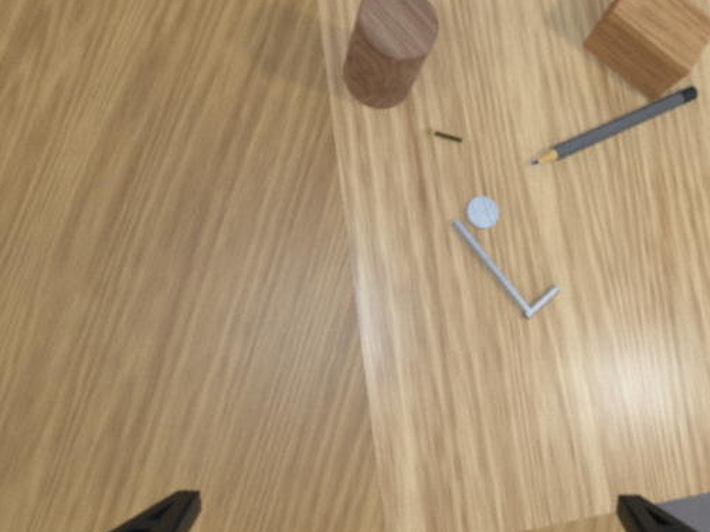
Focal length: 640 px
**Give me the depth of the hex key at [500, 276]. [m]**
Roughly 0.363 meters.

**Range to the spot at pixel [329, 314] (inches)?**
Depth: 13.7 inches.

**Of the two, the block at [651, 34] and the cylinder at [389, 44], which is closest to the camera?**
The cylinder is nearer.

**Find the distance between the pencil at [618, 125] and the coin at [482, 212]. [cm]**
~10.9 centimeters

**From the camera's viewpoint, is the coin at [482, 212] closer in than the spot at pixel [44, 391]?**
no

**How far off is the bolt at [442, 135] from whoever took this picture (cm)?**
The camera is 37.9 centimeters from the bolt at [442, 135].

